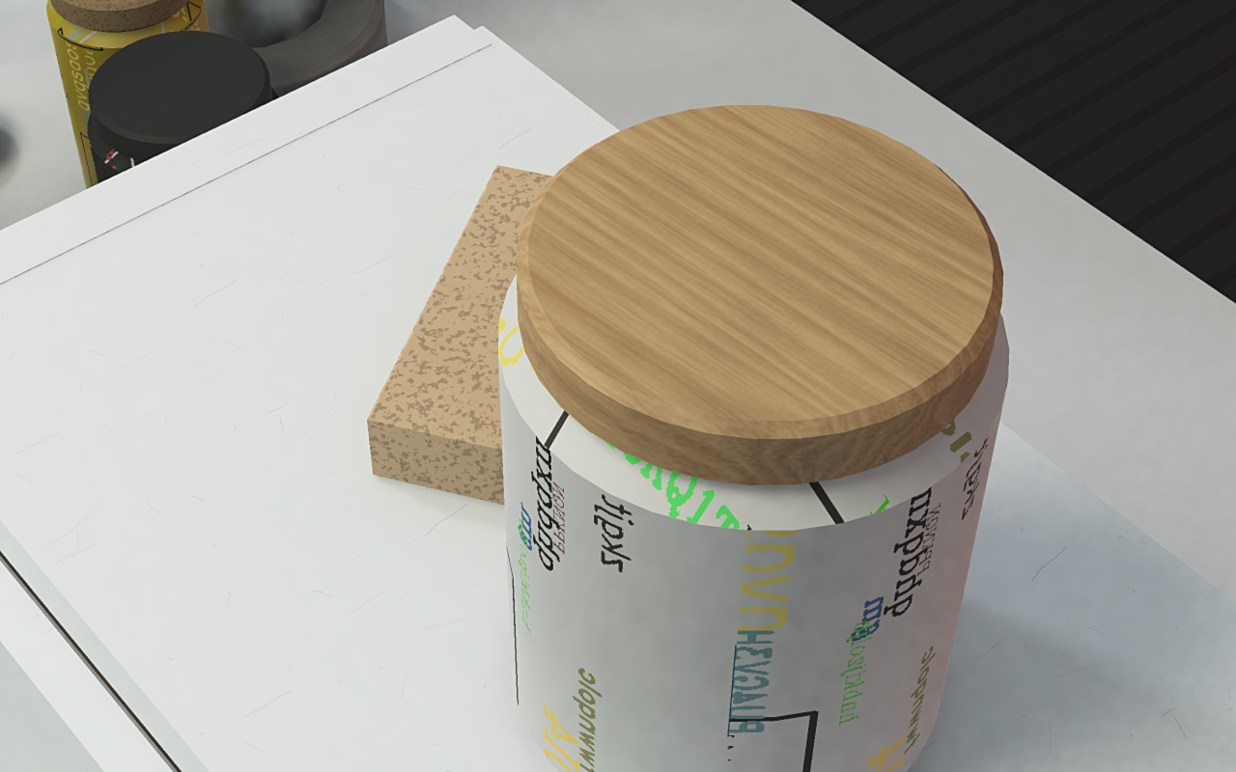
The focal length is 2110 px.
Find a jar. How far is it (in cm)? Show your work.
Location: (744, 444)
Edges: (502, 438), (996, 438)
Span in pixels = 996 − 502 = 494 px
True span ≈ 8.5 cm
Depth = focal length × true span / span in pixels = 2110 × 8.5 / 494 = 36.3 cm
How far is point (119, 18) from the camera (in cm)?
92.3
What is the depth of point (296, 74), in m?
1.06
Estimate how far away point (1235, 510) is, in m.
0.91
